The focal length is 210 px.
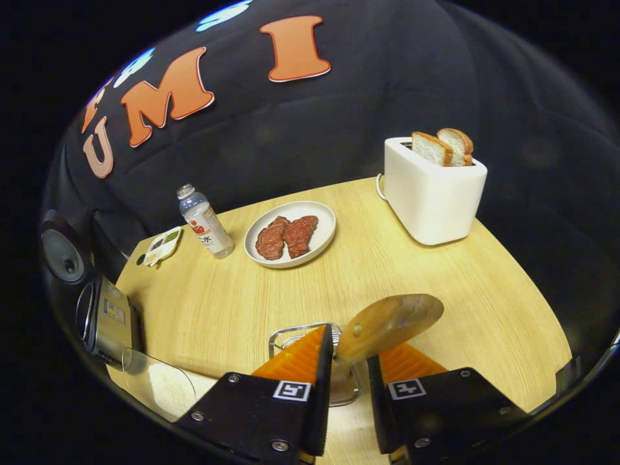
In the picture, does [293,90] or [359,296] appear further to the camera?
[293,90]

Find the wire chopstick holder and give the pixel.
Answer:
[290, 336]

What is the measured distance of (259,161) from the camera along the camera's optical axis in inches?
22.30

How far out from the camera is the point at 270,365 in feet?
0.297

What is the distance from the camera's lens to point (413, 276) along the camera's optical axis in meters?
0.283

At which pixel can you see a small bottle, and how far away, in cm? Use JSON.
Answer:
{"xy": [203, 223], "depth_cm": 38.2}

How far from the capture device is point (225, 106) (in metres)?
0.436

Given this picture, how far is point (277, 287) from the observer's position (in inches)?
13.44

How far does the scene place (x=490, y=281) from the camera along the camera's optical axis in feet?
0.720

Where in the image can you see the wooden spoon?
(387,323)

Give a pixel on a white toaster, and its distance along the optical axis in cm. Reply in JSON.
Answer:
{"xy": [435, 194], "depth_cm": 23.9}

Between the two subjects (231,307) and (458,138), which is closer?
(458,138)

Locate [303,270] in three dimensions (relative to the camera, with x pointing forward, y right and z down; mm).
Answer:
(356, -12, 76)

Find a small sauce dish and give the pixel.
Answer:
(162, 245)

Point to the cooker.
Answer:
[106, 320]

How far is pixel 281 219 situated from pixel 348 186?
22.3cm

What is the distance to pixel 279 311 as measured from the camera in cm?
30.0

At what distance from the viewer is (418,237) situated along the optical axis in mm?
307

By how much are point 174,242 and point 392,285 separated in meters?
0.609

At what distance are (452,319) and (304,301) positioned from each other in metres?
0.220

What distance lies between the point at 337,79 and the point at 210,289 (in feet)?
2.112

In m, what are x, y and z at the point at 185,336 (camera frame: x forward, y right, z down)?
(0.288, -0.247, 0.215)
